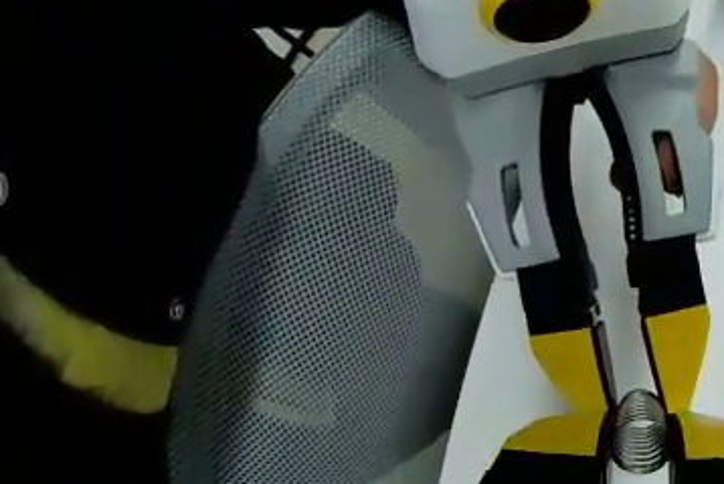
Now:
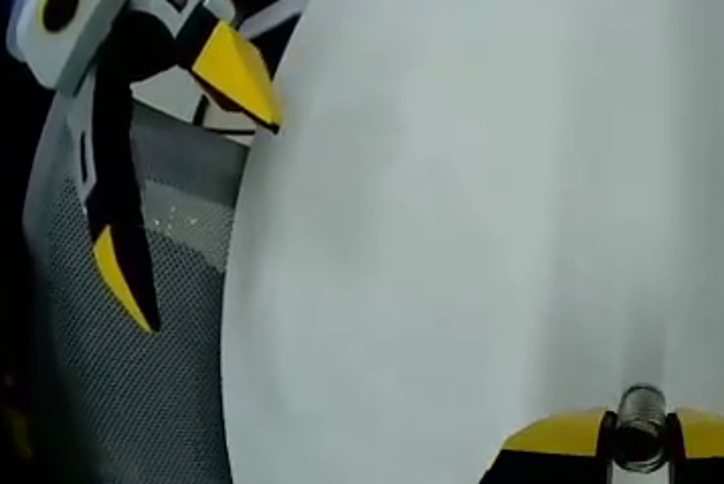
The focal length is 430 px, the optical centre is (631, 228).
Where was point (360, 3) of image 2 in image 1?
hidden
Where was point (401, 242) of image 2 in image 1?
[716, 276]
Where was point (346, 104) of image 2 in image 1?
hidden
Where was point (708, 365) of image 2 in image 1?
out of view
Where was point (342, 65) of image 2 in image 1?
hidden
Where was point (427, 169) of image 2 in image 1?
out of view
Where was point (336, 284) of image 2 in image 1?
hidden
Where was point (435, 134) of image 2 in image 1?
out of view
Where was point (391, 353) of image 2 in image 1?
hidden
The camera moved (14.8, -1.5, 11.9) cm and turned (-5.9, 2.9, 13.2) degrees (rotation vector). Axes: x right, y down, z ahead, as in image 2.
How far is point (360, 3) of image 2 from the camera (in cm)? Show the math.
Same point in image 1: hidden, so can't triangulate
Depth ~ 21.5 cm
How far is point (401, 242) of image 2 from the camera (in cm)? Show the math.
Same point in image 1: (716, 276)
Lens distortion: too large to triangulate
Depth ~ 17.2 cm
